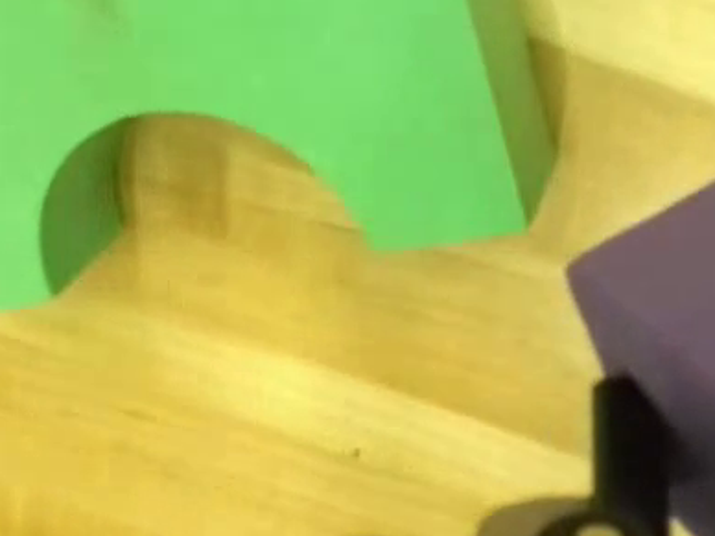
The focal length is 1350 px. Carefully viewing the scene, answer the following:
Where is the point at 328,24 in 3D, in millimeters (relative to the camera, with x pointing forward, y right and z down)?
(277, -5, -48)

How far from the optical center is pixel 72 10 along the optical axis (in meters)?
0.293

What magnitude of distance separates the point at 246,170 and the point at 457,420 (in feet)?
0.275

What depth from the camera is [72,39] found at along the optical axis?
0.297 meters

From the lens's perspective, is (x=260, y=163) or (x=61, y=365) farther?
(x=61, y=365)

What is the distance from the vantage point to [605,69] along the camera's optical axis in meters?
0.301

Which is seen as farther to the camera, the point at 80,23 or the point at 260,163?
the point at 260,163

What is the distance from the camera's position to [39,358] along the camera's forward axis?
1.282ft

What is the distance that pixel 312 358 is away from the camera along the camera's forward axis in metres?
0.363

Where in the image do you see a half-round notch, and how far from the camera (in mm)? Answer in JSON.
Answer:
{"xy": [260, 11], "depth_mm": 280}

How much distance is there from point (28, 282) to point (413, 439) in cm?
10.4

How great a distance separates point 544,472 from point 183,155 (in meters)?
0.122

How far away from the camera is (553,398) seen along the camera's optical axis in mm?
344

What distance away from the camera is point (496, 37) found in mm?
281

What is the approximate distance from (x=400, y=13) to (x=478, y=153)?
0.032 meters

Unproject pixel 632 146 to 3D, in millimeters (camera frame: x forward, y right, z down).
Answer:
(307, 63, -28)

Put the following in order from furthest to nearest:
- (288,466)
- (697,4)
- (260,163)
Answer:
(288,466) > (260,163) > (697,4)

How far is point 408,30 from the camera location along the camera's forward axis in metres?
0.272
